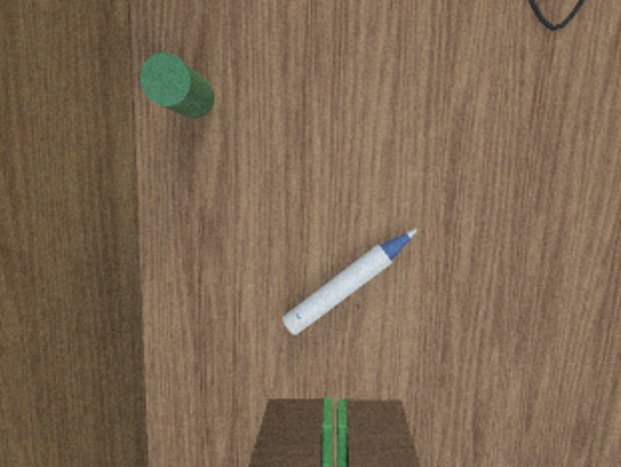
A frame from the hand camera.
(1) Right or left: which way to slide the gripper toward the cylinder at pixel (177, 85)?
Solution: left
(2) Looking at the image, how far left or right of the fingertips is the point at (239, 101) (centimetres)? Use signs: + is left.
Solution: 6.5
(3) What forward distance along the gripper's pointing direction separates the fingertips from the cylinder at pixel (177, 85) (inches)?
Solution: 7.0
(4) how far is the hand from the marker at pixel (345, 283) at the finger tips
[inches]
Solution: 8.6
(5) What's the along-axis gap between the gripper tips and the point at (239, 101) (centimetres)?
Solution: 23.5
